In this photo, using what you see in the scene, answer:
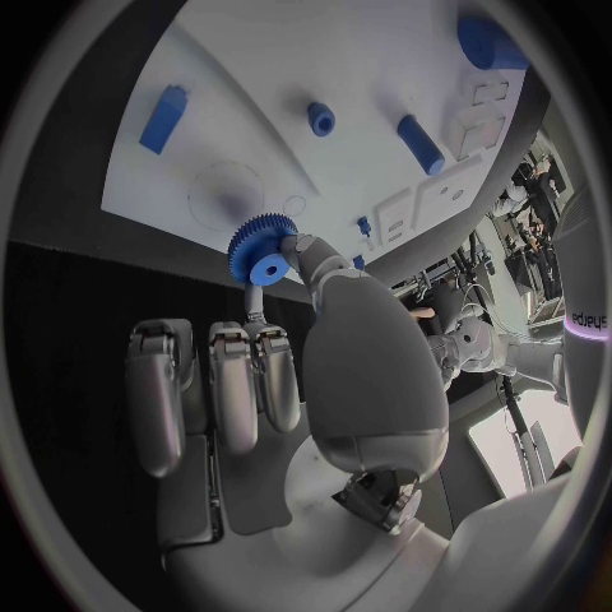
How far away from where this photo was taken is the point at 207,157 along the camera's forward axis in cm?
8.4

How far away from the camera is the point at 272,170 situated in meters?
0.111

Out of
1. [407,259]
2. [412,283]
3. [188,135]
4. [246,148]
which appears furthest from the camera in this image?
[412,283]

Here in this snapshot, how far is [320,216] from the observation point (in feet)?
0.571

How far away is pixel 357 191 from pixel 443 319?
1680 mm

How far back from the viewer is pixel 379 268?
41.2cm

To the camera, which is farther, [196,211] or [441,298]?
[441,298]

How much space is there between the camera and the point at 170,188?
8.7 cm

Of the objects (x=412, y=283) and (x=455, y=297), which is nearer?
(x=455, y=297)

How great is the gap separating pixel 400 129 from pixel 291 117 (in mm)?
78

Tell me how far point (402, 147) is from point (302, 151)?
84 millimetres

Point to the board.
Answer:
(244, 89)

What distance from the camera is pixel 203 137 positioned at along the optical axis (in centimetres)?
7.2

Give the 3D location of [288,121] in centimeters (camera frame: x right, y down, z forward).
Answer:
(-0.7, -8.1, 7.3)

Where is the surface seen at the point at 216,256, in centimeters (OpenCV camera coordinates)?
(-9.8, -4.5, 17.8)

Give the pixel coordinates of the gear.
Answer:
(262, 250)

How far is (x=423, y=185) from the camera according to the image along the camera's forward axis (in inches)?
6.41

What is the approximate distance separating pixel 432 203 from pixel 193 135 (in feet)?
0.950

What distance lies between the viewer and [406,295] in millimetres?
1666
